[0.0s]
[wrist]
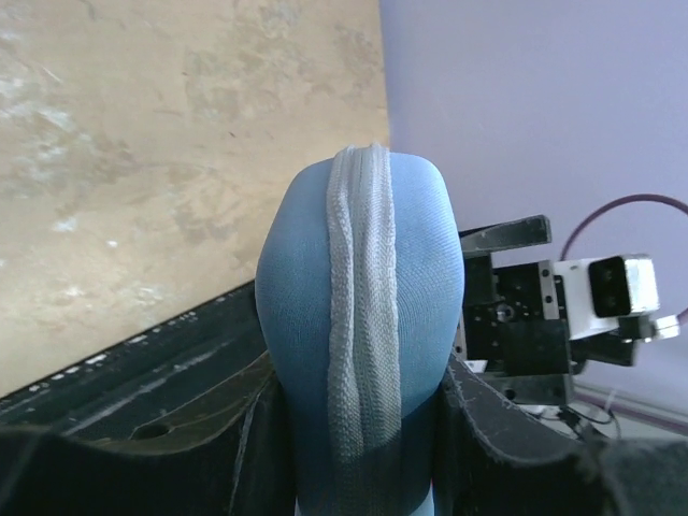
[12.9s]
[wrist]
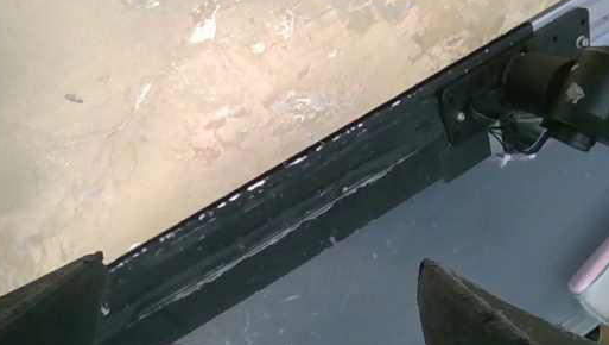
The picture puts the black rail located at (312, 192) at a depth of 19.8 in.
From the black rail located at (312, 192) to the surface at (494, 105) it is 8.4 in.
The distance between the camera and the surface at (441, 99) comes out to 20.5 in.
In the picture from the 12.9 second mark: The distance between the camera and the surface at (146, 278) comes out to 18.1 in.
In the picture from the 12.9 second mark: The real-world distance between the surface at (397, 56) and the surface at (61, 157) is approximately 12.1 in.
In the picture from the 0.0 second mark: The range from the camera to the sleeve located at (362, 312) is 3.4 in.
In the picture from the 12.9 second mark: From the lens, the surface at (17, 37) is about 13.5 in away.
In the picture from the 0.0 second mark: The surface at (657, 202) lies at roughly 24.8 in from the camera.
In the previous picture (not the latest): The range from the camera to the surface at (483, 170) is 31.3 in.
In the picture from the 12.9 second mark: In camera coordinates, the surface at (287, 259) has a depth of 20.4 in.
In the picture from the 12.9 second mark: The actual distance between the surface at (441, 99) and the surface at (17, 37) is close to 14.9 in.
